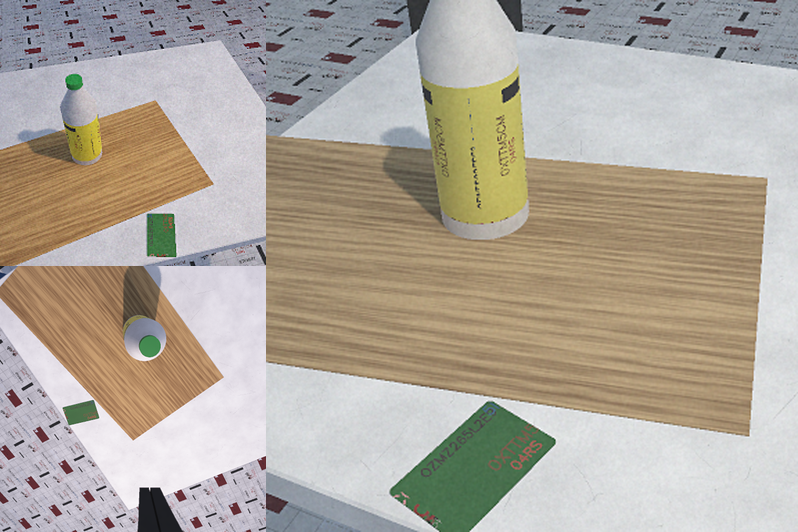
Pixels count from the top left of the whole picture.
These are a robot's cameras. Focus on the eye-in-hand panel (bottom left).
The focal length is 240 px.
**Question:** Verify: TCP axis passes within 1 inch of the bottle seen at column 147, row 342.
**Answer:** No

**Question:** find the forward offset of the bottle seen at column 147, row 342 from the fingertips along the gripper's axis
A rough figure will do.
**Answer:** Close to 0.26 meters.

